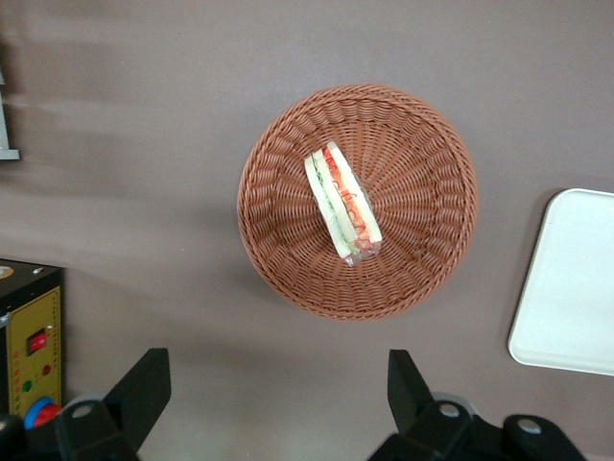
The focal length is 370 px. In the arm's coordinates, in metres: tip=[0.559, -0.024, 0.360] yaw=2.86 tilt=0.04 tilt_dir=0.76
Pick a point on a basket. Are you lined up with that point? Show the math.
Basket: at (421, 193)
Spot straight below the gripper: (304, 222)
Offset right in the picture ≈ 0.155 m
Offset up in the picture ≈ 0.039 m
Picture right, in the arm's axes = (cos(yaw), sin(yaw)) = (cos(2.86), sin(2.86)) = (-0.961, 0.278)
Picture up, in the arm's axes = (-sin(yaw), cos(yaw)) = (-0.278, -0.961)
Move = offset right * picture right + offset up * picture up = 0.155 * (-0.961, 0.278) + 0.039 * (-0.278, -0.961) = (-0.160, 0.006) m
Goal = tip + move = (0.559, -0.024) + (-0.160, 0.006) = (0.399, -0.018) m
Length of the move = sqrt((-0.160)^2 + 0.006^2) = 0.160 m
Lined up (within 0.02 m)? 0.160 >= 0.02, so no
